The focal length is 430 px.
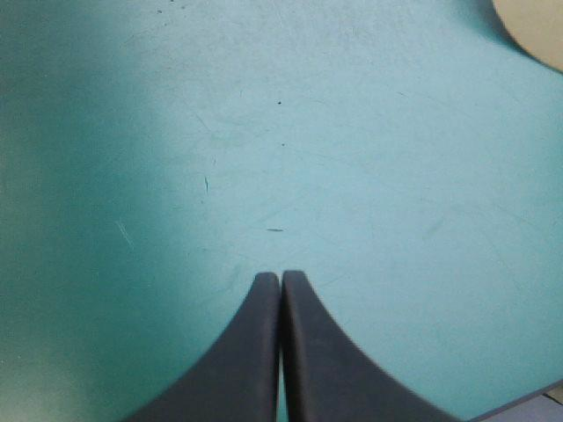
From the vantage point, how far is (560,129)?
0.299m

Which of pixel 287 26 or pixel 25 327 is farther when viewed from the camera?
pixel 287 26

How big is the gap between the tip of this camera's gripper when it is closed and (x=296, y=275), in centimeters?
1.2

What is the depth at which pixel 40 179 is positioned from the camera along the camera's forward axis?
0.250 metres

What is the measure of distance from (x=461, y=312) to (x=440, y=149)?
0.336 ft

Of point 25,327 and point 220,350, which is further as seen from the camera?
point 25,327

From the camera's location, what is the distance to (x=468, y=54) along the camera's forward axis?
0.317 metres

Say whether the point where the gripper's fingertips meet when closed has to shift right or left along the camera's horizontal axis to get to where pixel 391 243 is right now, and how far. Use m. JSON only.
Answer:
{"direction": "right", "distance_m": 0.065}

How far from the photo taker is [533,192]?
10.98 inches

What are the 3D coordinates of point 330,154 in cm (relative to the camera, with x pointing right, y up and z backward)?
(3.3, 2.2, -27.5)

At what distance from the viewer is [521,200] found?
10.85 inches

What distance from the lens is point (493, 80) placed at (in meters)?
0.310

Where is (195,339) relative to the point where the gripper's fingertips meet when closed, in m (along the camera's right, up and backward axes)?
(-0.044, -0.047, -0.106)

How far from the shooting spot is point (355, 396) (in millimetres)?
64

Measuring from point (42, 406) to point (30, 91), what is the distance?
180mm

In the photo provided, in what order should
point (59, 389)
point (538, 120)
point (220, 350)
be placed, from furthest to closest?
point (538, 120), point (59, 389), point (220, 350)

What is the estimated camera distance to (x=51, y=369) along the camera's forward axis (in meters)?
0.215

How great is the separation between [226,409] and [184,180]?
207 mm

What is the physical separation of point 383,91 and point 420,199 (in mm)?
79

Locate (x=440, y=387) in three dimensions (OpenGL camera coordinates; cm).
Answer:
(8.5, -10.4, -22.9)

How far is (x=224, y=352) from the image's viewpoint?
0.078 m

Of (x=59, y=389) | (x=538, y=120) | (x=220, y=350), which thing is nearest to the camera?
(x=220, y=350)

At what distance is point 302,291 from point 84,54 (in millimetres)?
250

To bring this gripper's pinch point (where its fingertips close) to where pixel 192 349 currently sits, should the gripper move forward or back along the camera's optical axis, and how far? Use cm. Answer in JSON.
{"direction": "forward", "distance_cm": 10.4}

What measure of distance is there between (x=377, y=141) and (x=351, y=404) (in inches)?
9.27

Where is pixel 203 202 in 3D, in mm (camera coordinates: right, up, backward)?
(-44, -8, -255)

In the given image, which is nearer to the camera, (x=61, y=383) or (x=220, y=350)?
(x=220, y=350)
